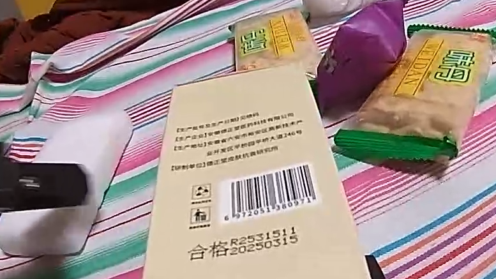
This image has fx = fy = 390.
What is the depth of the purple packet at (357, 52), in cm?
18.6
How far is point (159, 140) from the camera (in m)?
0.220
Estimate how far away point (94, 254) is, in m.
0.166
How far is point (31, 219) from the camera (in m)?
0.164
